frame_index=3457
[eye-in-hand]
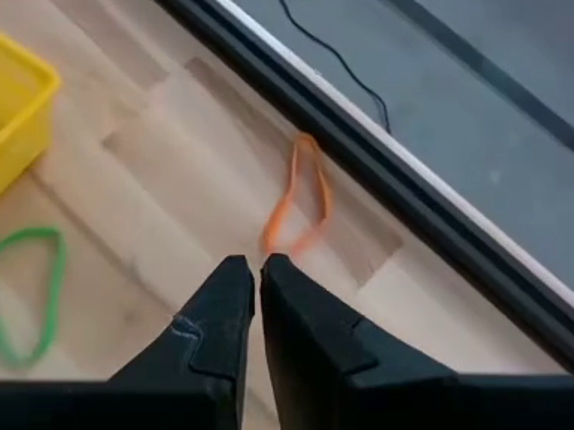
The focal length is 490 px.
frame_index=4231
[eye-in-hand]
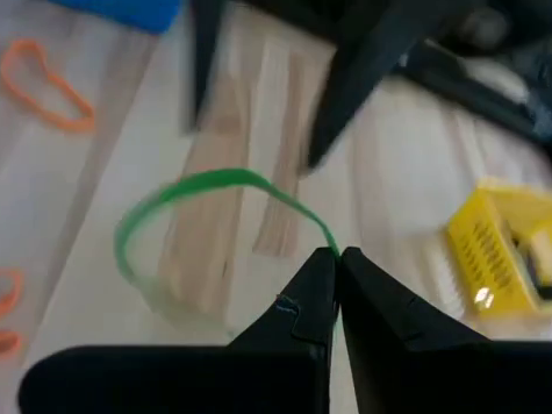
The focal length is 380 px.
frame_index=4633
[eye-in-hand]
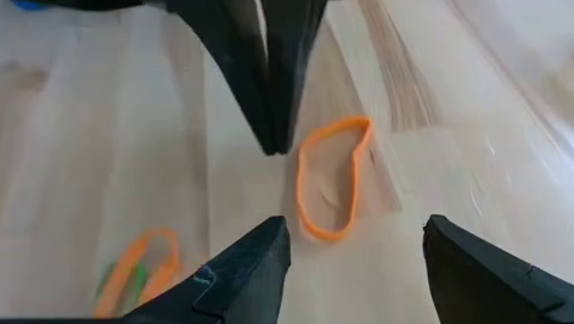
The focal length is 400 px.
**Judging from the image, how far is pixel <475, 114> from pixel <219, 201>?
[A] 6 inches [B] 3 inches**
[A] 6 inches

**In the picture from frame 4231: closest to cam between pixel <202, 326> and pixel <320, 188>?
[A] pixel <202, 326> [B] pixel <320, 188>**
[A] pixel <202, 326>

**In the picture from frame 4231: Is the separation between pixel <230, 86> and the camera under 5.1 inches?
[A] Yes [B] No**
[B] No

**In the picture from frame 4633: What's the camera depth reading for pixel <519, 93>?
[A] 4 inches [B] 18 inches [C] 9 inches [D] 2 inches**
[C] 9 inches

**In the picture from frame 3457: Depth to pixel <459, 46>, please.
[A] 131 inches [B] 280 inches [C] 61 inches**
[C] 61 inches

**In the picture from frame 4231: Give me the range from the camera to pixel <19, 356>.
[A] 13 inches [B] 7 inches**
[B] 7 inches

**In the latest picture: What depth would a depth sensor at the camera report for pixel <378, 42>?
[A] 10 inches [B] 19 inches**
[A] 10 inches

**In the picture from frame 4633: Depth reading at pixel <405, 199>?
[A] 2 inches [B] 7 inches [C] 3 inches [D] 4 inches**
[B] 7 inches

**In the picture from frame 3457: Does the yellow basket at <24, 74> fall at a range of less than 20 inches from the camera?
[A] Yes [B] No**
[A] Yes

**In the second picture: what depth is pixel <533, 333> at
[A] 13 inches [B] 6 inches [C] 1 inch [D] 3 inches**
[A] 13 inches

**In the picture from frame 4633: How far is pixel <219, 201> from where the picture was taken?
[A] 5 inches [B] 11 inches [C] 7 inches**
[C] 7 inches

